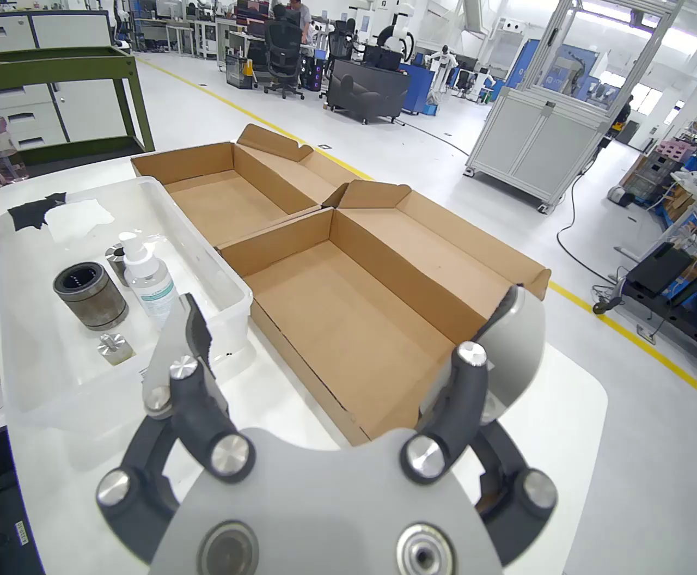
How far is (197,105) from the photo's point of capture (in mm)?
2808

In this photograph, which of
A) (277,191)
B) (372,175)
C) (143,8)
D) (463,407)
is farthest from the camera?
(143,8)

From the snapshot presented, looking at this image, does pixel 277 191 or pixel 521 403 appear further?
pixel 277 191

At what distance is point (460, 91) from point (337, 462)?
7.552m

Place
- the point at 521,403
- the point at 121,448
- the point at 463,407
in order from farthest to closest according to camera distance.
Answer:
the point at 521,403 → the point at 121,448 → the point at 463,407

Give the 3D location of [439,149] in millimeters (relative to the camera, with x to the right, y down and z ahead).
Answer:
(1237, -1569, 3162)

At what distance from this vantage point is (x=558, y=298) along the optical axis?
1550 millimetres

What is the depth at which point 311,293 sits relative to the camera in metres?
0.402

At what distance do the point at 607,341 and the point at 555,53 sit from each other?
2195 mm

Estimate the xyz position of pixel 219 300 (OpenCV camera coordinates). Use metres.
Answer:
(-0.164, 0.033, 0.352)

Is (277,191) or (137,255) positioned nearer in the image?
(137,255)

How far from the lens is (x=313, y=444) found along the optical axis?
0.868ft

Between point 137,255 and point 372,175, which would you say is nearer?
point 137,255

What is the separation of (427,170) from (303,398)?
8.976ft

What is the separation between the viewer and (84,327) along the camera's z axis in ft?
1.011

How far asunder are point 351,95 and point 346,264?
362.1 centimetres

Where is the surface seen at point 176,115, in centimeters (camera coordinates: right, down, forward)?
(-162.0, -159.6, 249.5)

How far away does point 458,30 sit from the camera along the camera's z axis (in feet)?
15.407

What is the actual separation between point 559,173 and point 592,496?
236.4 centimetres

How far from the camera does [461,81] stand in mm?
5485

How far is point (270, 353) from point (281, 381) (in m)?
0.038

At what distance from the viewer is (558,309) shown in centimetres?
147.3

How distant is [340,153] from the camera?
8.120 feet
